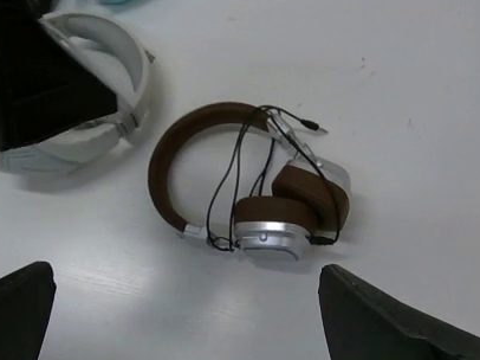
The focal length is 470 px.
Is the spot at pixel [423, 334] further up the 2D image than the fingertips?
No.
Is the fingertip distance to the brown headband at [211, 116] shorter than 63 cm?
yes
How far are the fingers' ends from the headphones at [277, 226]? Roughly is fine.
The distance separating the headphones at [277, 226] from the fingertips is 10 in.
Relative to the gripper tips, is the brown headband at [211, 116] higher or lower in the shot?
The brown headband at [211, 116] is higher in the shot.
